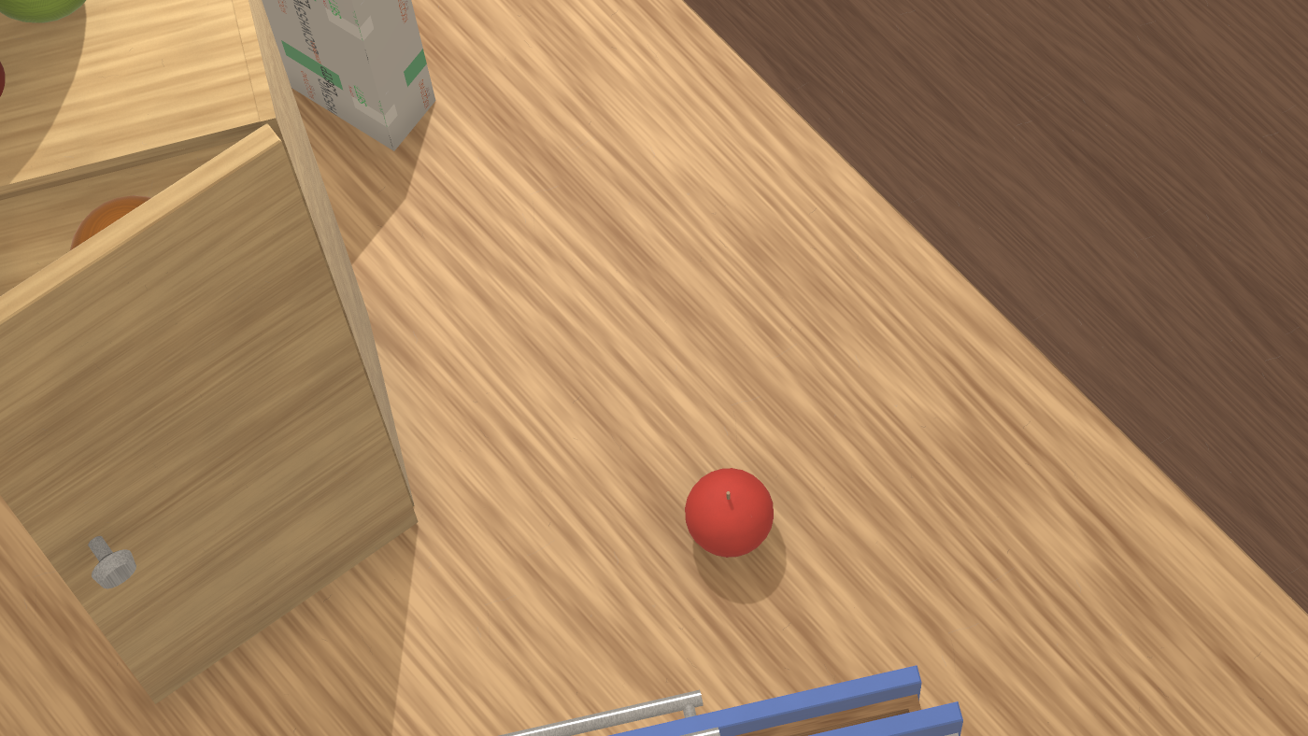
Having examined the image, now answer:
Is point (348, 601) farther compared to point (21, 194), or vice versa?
point (348, 601)

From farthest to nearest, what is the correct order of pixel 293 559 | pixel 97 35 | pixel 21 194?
pixel 293 559
pixel 21 194
pixel 97 35

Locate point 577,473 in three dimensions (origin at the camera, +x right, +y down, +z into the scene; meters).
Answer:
(-0.055, 0.076, 1.986)

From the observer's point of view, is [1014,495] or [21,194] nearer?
[21,194]

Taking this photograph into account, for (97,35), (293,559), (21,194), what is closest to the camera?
(97,35)

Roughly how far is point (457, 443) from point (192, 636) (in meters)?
0.248

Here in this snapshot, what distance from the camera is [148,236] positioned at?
143.4cm

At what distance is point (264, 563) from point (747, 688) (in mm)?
347

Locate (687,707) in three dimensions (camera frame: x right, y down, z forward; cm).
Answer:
(2.2, 22.7, 182.5)

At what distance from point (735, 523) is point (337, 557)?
28.2 cm

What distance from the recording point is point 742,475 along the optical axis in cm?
192.5

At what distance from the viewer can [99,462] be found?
1595mm

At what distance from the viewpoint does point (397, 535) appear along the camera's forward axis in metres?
1.969

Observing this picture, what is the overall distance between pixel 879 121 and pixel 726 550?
3.463 feet

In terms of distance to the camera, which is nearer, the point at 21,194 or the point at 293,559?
the point at 21,194

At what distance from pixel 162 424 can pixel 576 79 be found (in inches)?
24.22

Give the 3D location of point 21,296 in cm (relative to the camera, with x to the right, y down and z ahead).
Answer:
(-32.7, -3.7, 141.4)

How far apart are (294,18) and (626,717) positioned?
0.571 m

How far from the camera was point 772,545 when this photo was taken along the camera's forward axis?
1957 mm

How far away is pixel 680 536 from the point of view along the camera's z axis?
1963 mm

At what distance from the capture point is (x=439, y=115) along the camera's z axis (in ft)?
6.923

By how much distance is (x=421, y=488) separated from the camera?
6.520ft

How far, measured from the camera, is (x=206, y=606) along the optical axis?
1852 millimetres
